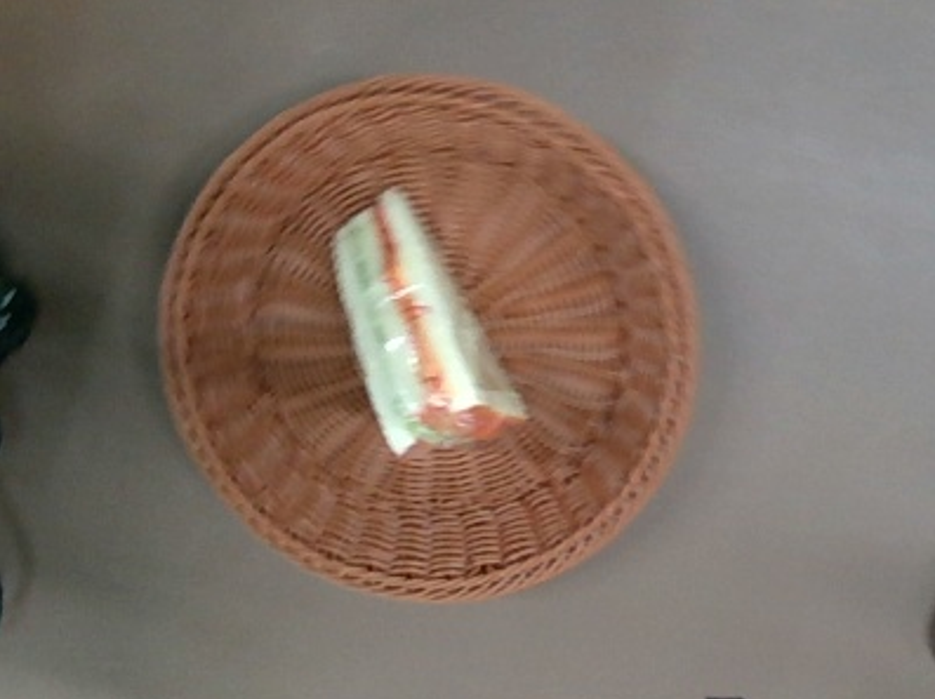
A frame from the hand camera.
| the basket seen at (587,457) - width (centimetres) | 29.0 |
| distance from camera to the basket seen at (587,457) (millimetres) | 545 |
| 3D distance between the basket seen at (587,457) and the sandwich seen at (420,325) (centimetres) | 14.9 |
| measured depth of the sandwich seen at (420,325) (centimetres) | 44.8 |
